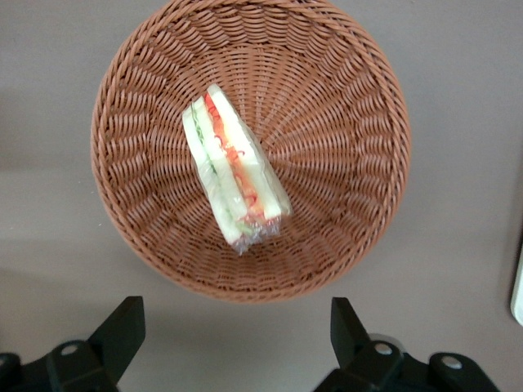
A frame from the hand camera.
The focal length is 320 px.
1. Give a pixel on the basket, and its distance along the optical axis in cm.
(342, 122), 32.1cm
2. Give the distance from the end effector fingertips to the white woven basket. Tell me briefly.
This image doesn't seem to have a white woven basket in it.
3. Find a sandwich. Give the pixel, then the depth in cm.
(235, 167), 24.7cm
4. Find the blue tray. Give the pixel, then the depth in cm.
I can't answer that: there isn't a blue tray in the photo.
